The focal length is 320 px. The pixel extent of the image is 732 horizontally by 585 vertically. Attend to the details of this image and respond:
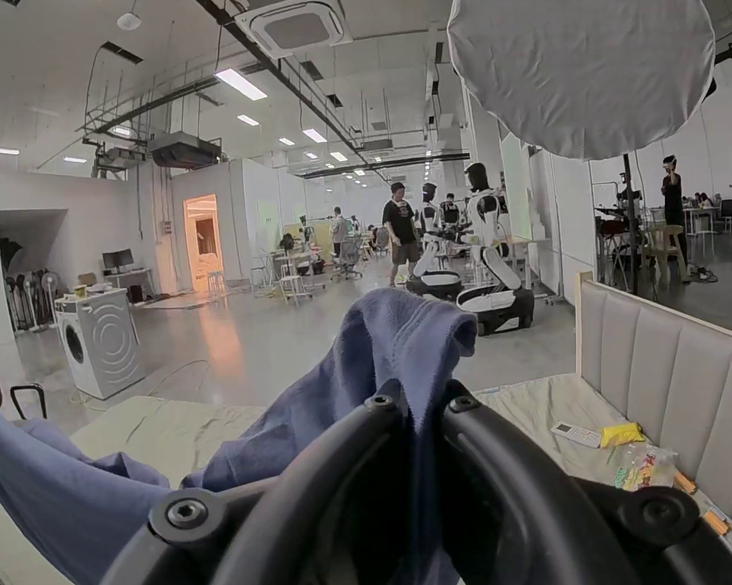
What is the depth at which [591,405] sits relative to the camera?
0.79 m

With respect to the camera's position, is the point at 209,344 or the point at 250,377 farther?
the point at 209,344

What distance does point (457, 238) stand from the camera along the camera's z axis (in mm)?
2785

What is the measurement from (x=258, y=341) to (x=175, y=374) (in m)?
1.10

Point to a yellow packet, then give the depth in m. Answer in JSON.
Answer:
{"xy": [622, 431], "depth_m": 0.607}

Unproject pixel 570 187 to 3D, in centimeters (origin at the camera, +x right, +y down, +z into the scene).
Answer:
(185.8, -92.9, 244.3)

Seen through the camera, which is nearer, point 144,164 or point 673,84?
point 673,84

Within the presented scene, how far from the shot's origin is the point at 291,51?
117.67 inches

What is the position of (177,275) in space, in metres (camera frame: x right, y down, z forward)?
(-4.622, -0.270, 7.180)

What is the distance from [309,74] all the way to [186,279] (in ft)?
18.49

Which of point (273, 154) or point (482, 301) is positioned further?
point (273, 154)

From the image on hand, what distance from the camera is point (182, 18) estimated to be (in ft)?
12.00

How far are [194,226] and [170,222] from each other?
75.0 cm

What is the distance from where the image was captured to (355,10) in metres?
4.36

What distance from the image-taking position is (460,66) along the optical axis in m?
0.85

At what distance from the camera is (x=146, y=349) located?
3633 mm

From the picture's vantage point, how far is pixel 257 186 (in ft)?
23.29

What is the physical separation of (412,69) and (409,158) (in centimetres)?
214.6
